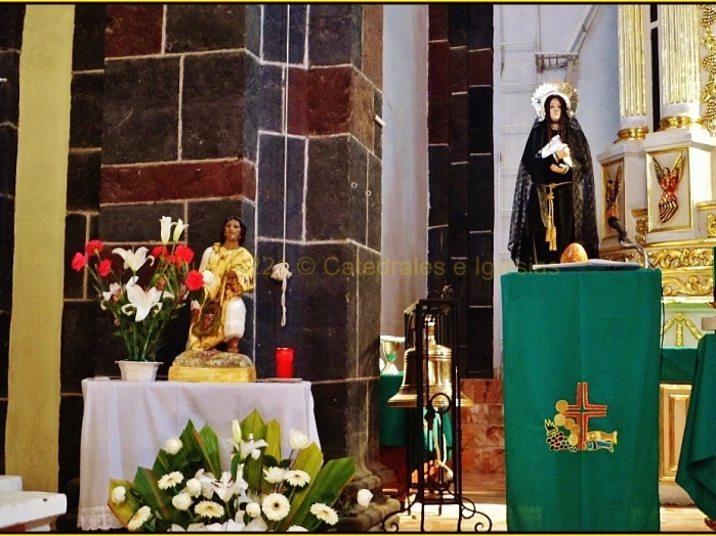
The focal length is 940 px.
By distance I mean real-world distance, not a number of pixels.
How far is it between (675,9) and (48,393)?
192 inches

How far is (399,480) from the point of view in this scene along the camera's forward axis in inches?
212

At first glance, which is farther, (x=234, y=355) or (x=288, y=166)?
(x=288, y=166)

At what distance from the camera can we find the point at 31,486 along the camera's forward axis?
4557mm

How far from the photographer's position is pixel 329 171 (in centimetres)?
464

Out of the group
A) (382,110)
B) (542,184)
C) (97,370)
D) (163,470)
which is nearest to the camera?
(163,470)

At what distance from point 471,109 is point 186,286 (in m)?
4.13

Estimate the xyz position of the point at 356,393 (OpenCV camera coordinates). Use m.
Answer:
(0.00, 0.61, 4.57)

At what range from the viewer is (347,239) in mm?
4551

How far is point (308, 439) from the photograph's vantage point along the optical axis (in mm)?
3590

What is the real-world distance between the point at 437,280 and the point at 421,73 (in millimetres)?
1589

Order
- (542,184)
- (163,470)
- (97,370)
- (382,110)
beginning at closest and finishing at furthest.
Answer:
(163,470), (97,370), (382,110), (542,184)

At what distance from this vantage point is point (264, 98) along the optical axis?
4589 mm

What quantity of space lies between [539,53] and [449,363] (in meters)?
3.52

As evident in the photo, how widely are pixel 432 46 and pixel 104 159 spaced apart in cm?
366

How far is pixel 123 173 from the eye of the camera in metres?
4.42

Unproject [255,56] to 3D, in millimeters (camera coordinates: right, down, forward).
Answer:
(-488, -1008, 4468)

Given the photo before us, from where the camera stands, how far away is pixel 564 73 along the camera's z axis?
738cm

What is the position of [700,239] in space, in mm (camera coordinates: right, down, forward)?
(2270, -187, 6225)

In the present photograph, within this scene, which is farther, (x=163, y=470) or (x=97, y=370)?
(x=97, y=370)

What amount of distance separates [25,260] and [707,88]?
15.2 feet

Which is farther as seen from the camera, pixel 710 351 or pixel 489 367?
pixel 489 367

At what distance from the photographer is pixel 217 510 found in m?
3.24
